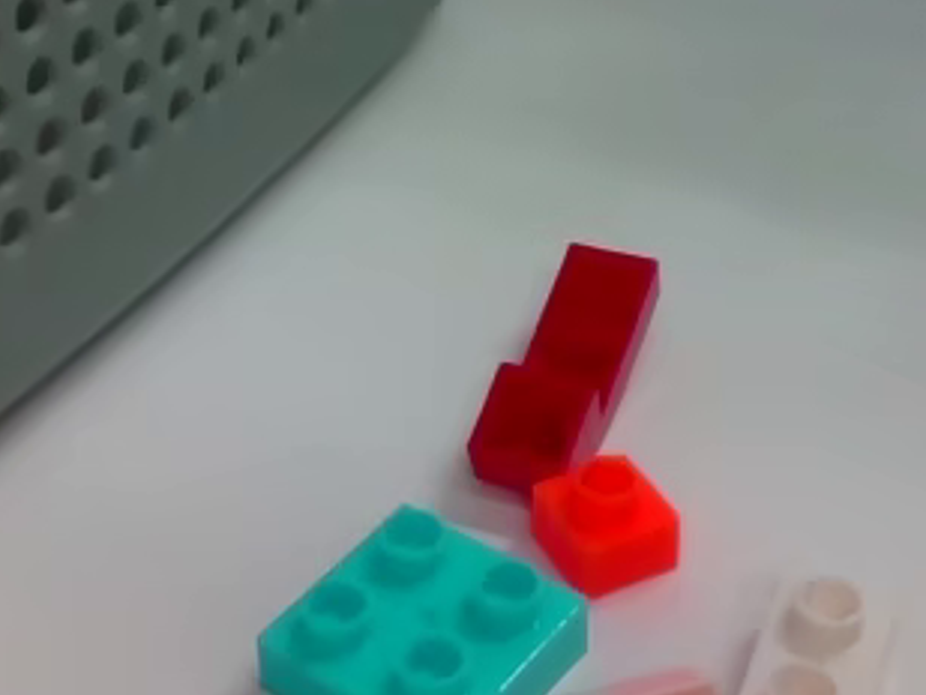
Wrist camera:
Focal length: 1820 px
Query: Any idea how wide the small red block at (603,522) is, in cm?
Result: 1.8 centimeters.
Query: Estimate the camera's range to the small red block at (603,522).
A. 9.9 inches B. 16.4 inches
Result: A
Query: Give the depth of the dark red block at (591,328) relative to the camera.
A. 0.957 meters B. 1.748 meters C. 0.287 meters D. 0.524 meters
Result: C
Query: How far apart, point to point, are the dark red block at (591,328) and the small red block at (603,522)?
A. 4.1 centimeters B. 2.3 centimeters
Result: A
